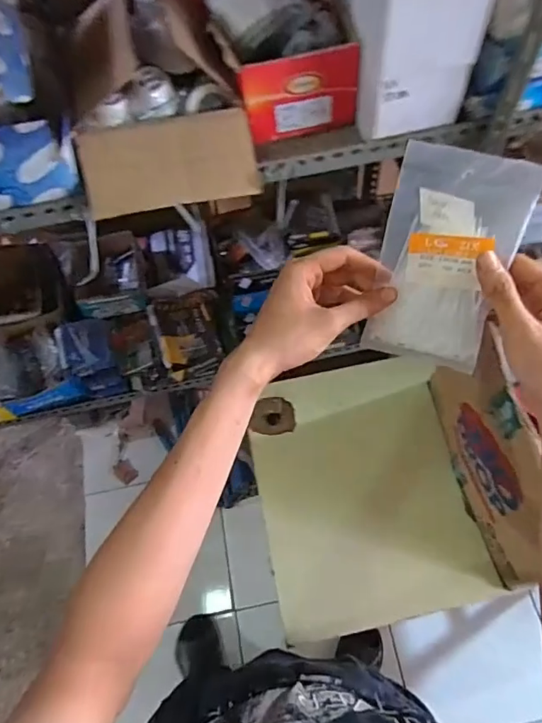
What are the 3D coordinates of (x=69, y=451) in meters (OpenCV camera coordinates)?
(-0.629, 0.284, 1.591)

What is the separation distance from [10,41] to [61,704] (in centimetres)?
63.2

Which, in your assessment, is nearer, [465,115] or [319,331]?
[319,331]

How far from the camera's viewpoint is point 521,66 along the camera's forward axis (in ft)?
1.803

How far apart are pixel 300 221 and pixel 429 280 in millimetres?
840

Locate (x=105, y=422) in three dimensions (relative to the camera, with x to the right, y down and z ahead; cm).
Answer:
(-48.9, 18.2, 149.9)

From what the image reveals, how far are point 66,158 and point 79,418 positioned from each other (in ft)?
3.309

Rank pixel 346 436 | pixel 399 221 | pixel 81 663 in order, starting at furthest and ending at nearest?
1. pixel 346 436
2. pixel 399 221
3. pixel 81 663

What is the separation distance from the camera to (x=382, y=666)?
50.02 inches

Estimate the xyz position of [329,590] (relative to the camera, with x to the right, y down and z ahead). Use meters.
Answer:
(0.081, 0.315, 0.671)

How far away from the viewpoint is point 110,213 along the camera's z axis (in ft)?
2.039

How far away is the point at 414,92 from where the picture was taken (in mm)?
584

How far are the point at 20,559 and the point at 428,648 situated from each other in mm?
1206

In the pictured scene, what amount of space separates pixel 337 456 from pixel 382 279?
0.399m

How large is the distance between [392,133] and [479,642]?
1167 mm

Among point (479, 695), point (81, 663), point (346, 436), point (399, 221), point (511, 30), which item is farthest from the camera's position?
point (479, 695)

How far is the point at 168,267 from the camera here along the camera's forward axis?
3.931 ft

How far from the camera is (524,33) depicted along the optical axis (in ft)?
1.748

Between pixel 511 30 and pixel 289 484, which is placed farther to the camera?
pixel 289 484

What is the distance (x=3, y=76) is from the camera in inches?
21.02

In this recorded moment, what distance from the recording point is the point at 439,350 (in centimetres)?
40.0

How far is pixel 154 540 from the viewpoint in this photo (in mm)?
345

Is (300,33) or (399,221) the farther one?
(300,33)
